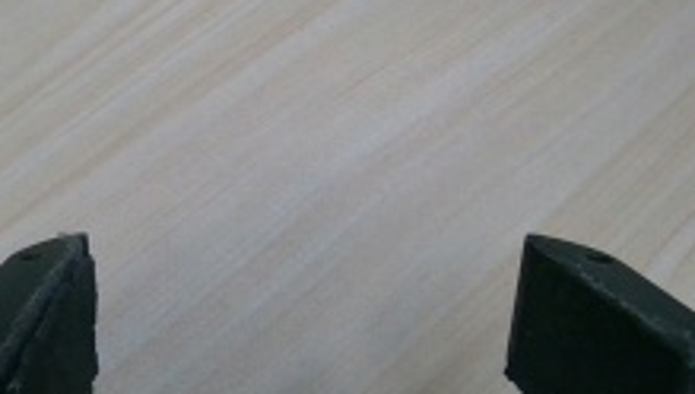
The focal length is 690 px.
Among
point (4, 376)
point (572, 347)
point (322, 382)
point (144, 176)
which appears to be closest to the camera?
point (4, 376)

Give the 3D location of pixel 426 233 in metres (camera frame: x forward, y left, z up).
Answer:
(0.164, -0.018, -0.009)

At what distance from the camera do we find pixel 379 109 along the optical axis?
181 millimetres

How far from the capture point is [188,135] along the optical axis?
173 mm

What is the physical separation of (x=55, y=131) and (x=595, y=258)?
132mm

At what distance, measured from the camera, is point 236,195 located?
0.541 feet

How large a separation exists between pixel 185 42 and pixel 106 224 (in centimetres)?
5.9

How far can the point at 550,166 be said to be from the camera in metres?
0.176

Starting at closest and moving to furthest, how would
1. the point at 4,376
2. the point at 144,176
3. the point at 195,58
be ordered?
1. the point at 4,376
2. the point at 144,176
3. the point at 195,58

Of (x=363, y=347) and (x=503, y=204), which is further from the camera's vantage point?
(x=503, y=204)

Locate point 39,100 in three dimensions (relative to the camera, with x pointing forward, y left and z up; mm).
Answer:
(175, 82, 26)

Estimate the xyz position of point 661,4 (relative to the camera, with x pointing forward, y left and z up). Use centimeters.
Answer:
(20.7, -8.5, 5.2)

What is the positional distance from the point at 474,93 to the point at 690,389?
0.398 ft

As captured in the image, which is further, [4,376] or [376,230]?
[376,230]

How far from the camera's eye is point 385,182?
170 millimetres

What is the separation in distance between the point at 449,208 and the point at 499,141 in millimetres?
24

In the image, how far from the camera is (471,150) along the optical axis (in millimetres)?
177

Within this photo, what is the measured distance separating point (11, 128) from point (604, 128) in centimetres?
15.1

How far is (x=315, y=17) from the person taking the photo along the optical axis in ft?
0.644

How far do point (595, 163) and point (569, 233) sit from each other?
0.021 meters

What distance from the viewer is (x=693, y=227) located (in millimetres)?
171

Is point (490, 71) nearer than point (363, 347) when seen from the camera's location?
No

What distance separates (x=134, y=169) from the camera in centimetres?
16.6
